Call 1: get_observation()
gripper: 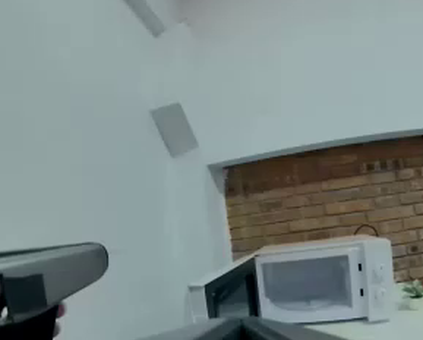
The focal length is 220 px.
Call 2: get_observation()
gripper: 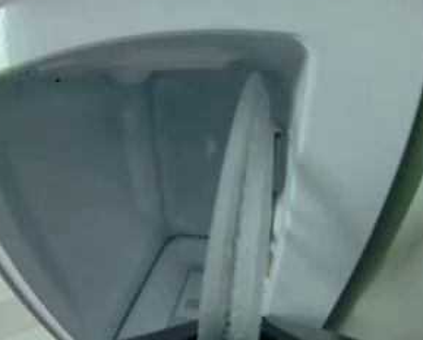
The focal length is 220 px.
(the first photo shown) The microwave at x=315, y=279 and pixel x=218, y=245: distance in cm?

Straight line: 44.8 centimetres.

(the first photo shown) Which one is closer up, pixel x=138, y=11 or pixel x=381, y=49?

pixel x=381, y=49

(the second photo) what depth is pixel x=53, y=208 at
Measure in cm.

Close to 16.3 centimetres.

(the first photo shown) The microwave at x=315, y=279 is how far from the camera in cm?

78.0 centimetres.

